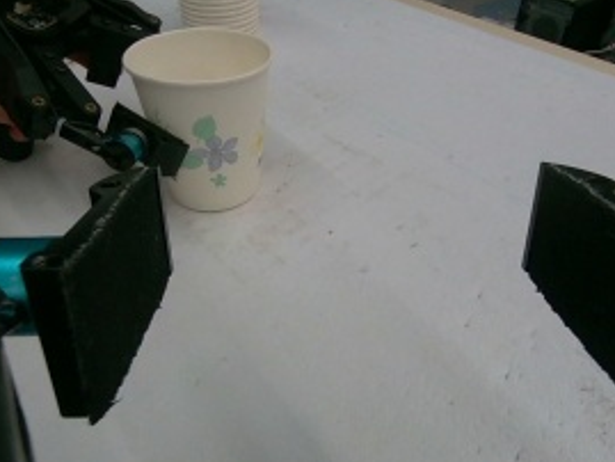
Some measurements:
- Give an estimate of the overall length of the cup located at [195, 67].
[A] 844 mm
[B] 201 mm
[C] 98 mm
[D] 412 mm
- C
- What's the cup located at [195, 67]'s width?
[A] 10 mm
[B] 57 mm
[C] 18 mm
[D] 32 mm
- B
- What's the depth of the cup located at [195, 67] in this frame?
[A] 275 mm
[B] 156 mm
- A
